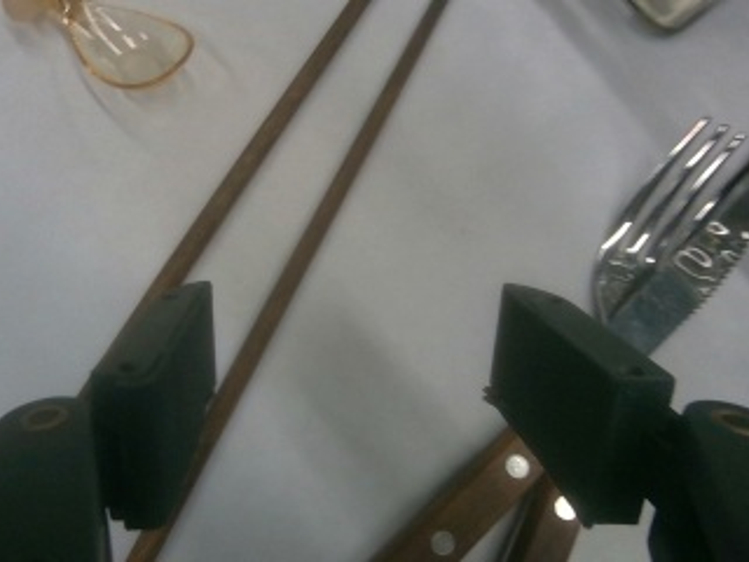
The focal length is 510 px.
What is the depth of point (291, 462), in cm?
13.9
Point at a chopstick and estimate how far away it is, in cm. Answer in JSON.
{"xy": [420, 36], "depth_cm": 16.1}
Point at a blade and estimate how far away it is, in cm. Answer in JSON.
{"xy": [675, 286], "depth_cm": 14.6}
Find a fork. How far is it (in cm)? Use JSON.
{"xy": [658, 221], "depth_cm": 15.6}
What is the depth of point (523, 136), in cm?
15.8
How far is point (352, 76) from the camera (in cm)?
15.7
